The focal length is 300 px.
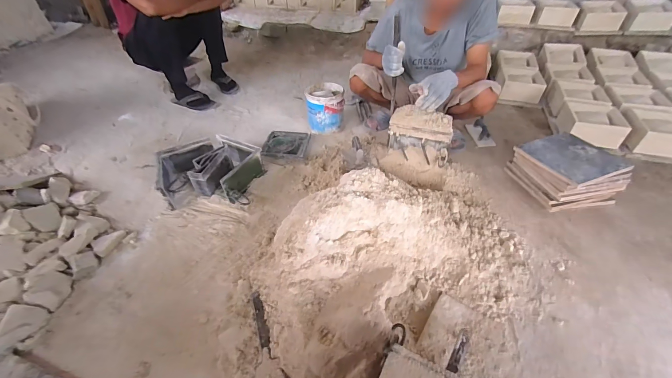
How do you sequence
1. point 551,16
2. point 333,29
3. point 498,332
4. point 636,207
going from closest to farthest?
point 498,332 → point 636,207 → point 551,16 → point 333,29

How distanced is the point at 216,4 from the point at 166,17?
24.6cm

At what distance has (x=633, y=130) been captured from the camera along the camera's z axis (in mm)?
1196

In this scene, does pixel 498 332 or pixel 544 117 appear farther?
pixel 544 117

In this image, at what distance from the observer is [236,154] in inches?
47.85

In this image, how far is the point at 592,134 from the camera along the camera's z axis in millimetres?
1196

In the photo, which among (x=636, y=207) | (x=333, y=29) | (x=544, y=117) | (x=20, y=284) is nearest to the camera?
(x=20, y=284)

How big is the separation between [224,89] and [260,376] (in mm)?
1534

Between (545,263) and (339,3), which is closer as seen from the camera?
(545,263)

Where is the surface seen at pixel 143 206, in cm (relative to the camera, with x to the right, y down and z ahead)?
(-73.2, 6.7, 113.8)

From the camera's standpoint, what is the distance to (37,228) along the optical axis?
0.971 metres

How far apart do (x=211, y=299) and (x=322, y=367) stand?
1.185ft

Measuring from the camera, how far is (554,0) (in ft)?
5.825

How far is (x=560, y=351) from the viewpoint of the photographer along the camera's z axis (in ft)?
2.389

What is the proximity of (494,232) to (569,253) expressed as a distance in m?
0.213

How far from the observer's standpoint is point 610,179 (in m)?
0.940

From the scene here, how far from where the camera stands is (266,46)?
2.179 meters

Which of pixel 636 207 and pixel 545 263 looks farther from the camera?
pixel 636 207

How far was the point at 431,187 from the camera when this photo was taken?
1.114 m

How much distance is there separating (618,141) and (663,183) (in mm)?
206

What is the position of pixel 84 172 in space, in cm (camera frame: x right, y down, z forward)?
(-103.6, -6.7, 123.1)

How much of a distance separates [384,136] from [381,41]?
396mm

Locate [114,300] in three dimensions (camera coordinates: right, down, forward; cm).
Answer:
(-62.1, 31.3, 83.8)
